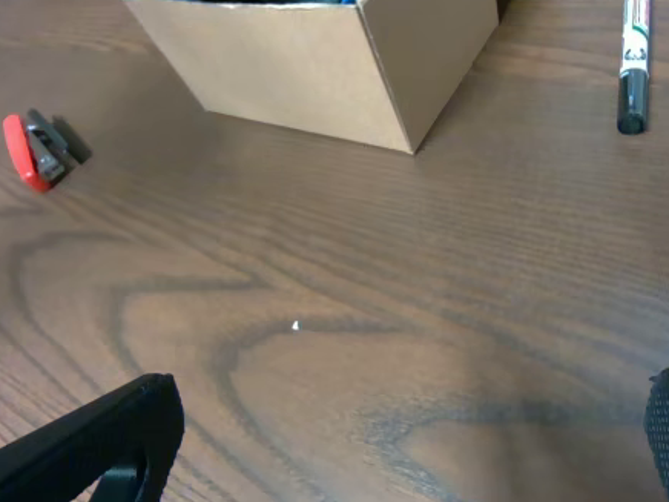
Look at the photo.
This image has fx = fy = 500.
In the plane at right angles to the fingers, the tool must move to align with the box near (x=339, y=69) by 1.5 in left and 1.5 in up.
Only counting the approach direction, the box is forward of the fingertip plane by 7.8 in.
